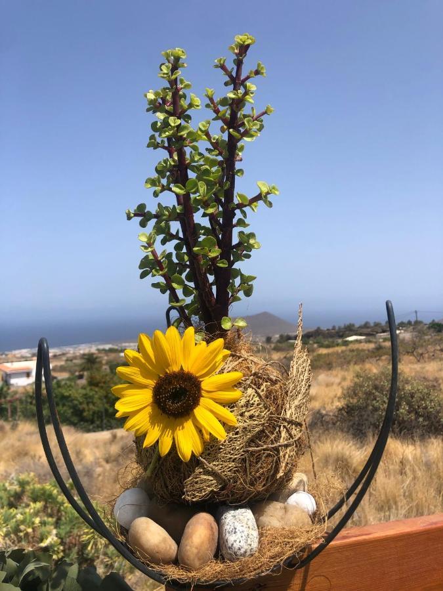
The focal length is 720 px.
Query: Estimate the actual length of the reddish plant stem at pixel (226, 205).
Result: Approximately 0.269 m
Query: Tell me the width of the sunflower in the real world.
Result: Approximately 0.118 m
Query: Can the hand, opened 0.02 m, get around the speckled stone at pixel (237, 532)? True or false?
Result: False
